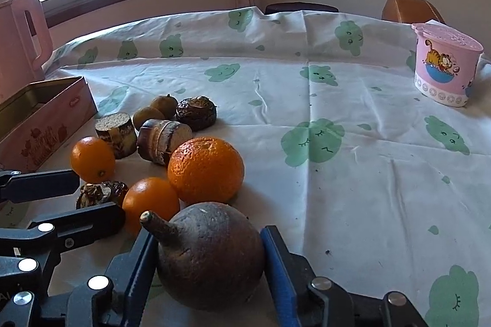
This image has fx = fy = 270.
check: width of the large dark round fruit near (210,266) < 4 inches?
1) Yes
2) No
1

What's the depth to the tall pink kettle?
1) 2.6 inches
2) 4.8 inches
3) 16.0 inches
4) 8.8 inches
3

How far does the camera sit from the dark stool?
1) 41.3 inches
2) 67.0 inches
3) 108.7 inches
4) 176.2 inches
2

